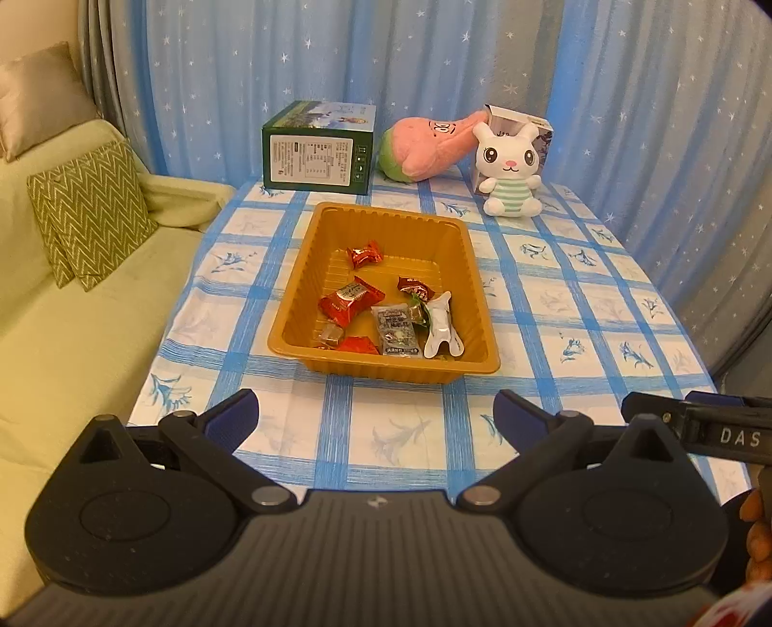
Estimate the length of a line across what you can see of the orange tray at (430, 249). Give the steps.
Actual size ≈ 21.3 cm
Edge pixels: (288, 282), (486, 306)
Size in the image = √((486 − 288)² + (306 − 282)²) = 199 px
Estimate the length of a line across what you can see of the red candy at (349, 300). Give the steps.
Actual size ≈ 6.2 cm
Edge pixels: (327, 317), (370, 285)
Size in the image = √((370 − 327)² + (317 − 285)²) = 54 px
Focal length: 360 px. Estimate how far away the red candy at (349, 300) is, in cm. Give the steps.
Distance = focal length × actual size ÷ size in the image = 360 × 6.2 ÷ 54 = 41.3 cm
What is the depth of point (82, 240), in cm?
79.8
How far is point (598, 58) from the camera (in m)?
0.614
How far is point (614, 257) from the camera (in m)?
0.606
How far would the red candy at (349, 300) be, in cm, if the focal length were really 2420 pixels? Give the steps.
Distance = focal length × actual size ÷ size in the image = 2420 × 6.2 ÷ 54 = 277.9 cm
